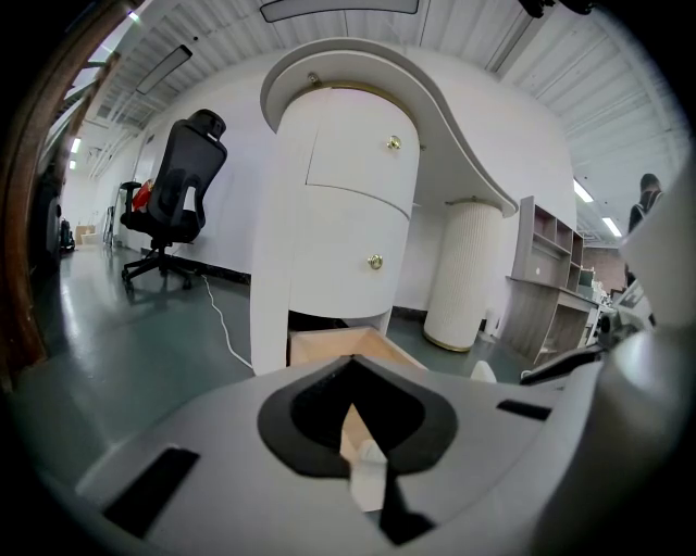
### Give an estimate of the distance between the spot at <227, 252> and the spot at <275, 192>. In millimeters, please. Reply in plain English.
A string stretched from the spot at <227, 252> to the spot at <275, 192> would measure 1189 millimeters.

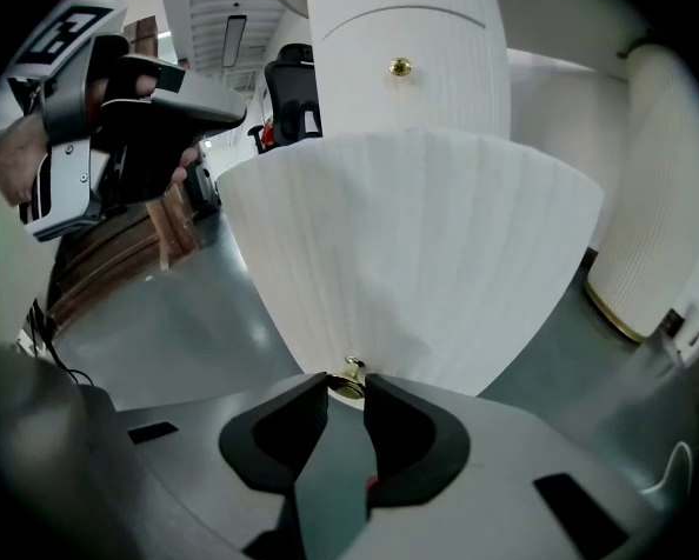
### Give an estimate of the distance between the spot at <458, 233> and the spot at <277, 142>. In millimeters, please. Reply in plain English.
A string stretched from the spot at <458, 233> to the spot at <277, 142> would measure 1410 millimeters.

